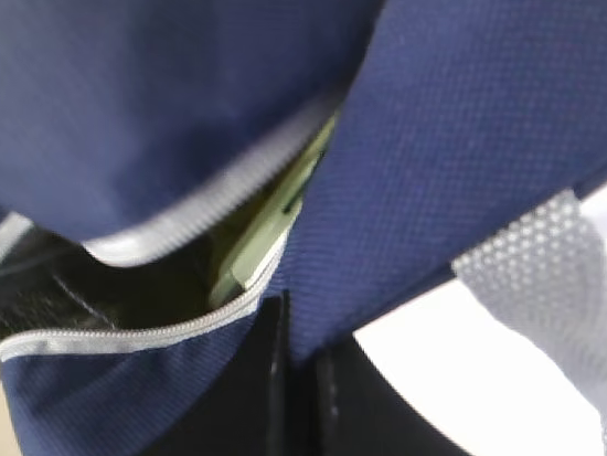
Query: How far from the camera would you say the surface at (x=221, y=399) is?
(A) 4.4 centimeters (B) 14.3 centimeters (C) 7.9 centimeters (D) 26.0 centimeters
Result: (C)
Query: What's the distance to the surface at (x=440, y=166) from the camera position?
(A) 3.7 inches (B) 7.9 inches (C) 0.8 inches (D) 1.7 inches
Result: (A)
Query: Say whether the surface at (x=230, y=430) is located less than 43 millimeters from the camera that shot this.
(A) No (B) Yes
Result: (A)
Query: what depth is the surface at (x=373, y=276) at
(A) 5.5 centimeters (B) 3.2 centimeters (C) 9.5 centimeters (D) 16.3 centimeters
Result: (C)
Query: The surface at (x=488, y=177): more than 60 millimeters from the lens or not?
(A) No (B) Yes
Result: (B)
